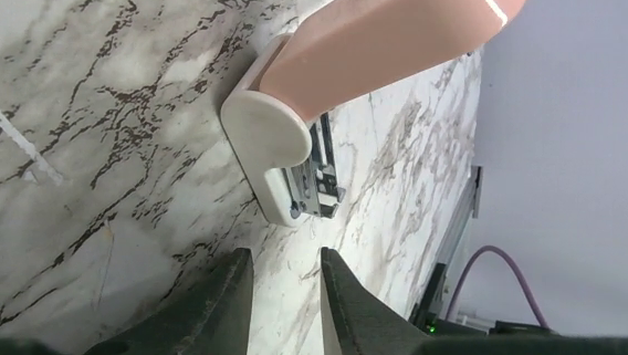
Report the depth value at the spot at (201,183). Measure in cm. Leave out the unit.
12.7
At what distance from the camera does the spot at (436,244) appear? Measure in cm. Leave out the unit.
51.0
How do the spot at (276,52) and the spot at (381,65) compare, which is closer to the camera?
spot at (381,65)
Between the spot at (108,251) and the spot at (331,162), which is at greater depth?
spot at (331,162)
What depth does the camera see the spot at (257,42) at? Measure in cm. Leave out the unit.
14.0
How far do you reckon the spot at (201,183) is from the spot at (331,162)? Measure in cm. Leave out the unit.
3.8
